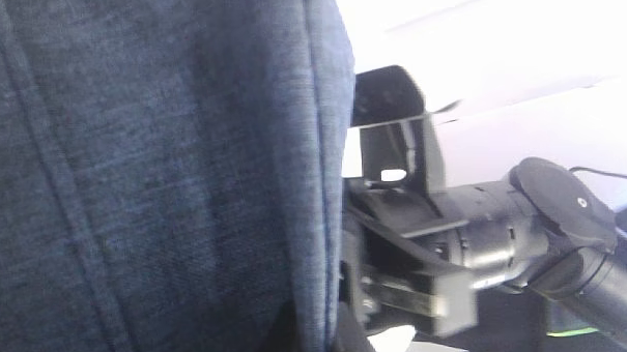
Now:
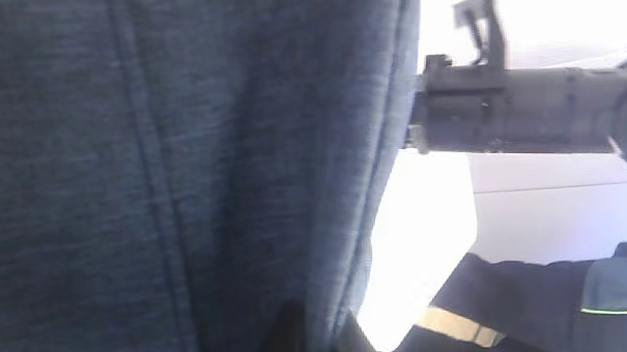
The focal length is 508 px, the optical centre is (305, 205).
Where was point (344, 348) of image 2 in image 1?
on the gripper
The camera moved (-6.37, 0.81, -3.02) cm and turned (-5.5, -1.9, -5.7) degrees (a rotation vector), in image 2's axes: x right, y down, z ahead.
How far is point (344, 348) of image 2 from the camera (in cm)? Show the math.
Match in image 1: it moves with the camera, so can't triangulate
Depth ≈ 9.4 cm
